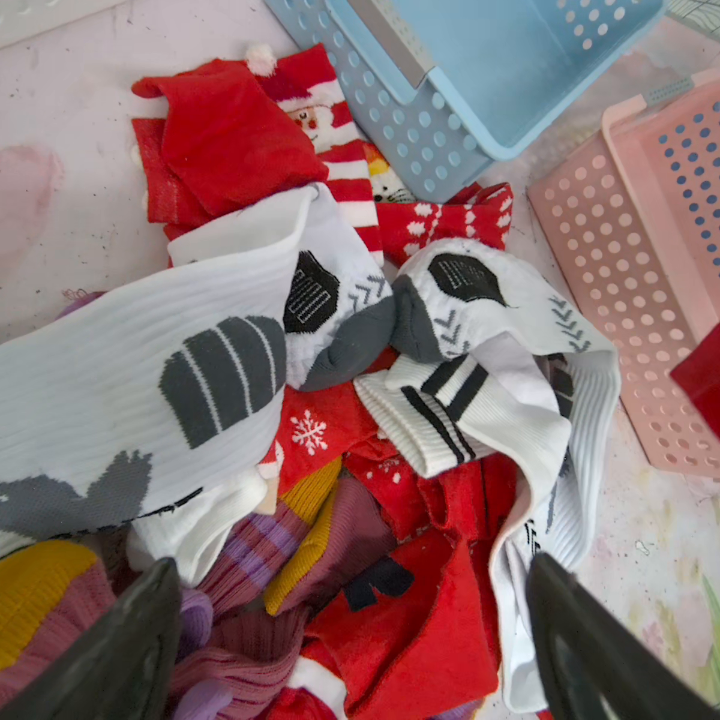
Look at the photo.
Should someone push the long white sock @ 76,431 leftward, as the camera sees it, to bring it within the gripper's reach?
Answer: no
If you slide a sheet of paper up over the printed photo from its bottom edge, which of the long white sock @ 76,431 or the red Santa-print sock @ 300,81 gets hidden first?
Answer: the long white sock
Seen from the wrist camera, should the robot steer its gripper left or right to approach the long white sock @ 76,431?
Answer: left
